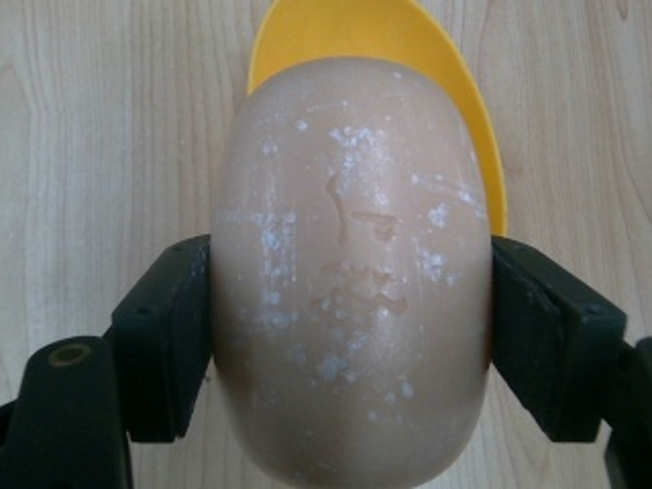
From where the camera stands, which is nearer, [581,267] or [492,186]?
[492,186]

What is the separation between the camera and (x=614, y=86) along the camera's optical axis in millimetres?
208

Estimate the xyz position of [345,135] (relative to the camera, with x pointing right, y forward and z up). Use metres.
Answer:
(0.003, 0.079, 0.019)

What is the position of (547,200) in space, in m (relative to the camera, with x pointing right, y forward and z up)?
(0.098, 0.199, 0.019)

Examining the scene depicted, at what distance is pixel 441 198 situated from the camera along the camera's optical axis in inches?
3.17

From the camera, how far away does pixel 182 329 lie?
0.073 meters

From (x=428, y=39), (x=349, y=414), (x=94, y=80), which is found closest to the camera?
(x=349, y=414)

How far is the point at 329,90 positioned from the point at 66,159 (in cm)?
15.4

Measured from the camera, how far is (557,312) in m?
0.072

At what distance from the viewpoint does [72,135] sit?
188 millimetres

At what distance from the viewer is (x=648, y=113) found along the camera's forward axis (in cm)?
20.7

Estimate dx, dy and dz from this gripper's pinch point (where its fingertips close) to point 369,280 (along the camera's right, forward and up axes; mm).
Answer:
(2, -38, 0)

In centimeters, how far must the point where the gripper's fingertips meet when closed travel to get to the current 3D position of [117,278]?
11.6

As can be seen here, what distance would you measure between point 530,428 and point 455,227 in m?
0.147

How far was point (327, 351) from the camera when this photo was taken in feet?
0.243

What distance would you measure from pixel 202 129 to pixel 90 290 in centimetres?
8.3

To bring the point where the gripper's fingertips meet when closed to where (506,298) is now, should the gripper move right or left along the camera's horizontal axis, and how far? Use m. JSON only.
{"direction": "right", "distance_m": 0.029}

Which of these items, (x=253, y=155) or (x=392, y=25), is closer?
(x=253, y=155)

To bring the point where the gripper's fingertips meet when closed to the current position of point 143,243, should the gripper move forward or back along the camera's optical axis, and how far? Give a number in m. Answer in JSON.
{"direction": "forward", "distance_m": 0.072}

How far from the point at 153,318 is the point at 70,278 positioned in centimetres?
14.2

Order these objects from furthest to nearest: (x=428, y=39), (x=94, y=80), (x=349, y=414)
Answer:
(x=94, y=80) → (x=428, y=39) → (x=349, y=414)

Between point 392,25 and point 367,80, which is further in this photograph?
point 392,25

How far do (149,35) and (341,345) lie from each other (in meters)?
0.184

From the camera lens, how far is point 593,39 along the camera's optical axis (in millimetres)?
210

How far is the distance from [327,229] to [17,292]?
0.167 m

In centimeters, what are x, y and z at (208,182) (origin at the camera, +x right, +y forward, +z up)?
(-5.1, 19.0, 2.7)

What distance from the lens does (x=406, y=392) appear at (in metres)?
0.076
